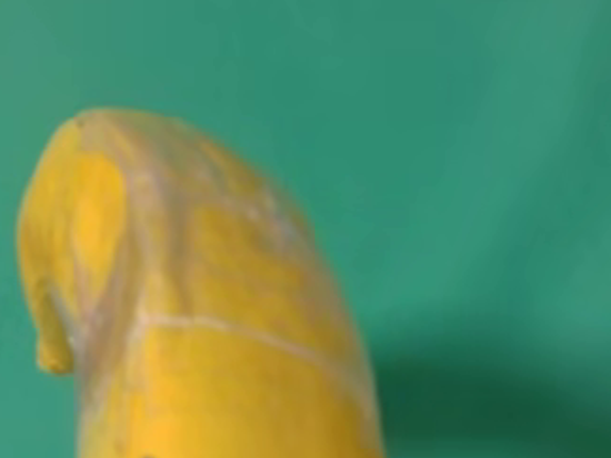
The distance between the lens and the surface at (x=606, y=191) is 31 cm.
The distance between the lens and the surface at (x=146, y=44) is 35 cm.
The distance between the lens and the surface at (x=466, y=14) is 33 cm.
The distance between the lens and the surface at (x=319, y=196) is 32 cm.
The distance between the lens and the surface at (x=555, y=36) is 33 cm.
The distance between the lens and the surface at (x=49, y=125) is 34 cm.
